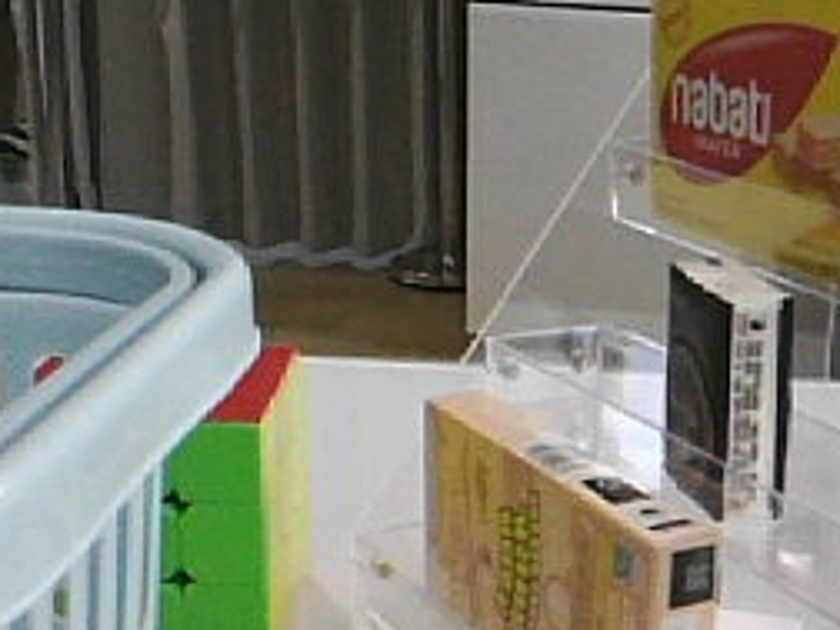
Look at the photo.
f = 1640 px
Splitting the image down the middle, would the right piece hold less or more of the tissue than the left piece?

More.

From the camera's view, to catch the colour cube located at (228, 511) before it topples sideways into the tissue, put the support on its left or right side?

Right.

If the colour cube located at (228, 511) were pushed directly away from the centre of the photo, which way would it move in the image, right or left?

Left.

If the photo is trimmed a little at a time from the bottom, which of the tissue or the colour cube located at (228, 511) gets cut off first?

The colour cube.

